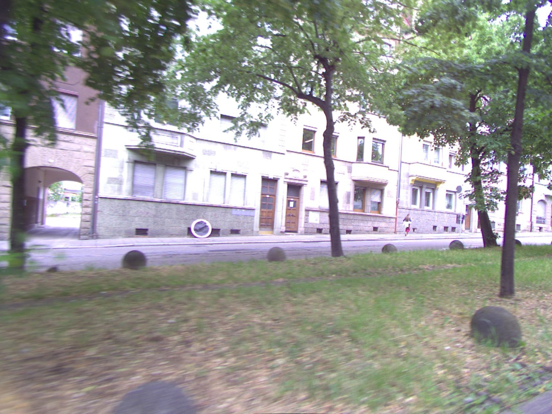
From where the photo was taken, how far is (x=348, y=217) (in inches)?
884

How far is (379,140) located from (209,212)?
12579mm

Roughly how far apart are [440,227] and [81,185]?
24.7 m

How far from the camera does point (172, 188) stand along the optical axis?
1757cm

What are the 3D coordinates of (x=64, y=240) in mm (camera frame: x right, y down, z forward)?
(-8623, 1314, 14416)

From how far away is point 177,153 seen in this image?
1737 centimetres

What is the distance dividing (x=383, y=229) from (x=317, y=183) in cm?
644

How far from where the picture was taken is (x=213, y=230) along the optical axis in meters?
18.4

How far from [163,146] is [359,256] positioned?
458 inches

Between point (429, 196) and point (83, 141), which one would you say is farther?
point (429, 196)

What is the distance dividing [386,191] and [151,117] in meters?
19.2

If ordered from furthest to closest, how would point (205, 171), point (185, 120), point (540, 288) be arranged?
1. point (205, 171)
2. point (185, 120)
3. point (540, 288)

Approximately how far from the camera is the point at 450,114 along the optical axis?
4.70m

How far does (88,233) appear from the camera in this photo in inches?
620

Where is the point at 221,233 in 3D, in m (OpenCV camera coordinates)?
(-2.91, 1.37, 18.52)

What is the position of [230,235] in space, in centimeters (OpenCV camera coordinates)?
(-239, 147, 1823)

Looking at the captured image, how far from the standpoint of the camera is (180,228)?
1753 cm

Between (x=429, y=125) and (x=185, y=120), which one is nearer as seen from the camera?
(x=429, y=125)

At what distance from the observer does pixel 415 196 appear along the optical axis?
26.1 metres

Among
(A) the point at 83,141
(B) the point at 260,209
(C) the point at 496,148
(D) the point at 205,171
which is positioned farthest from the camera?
(B) the point at 260,209

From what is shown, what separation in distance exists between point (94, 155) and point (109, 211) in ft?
8.23

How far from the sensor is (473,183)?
13.2m

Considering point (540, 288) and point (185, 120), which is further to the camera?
point (185, 120)
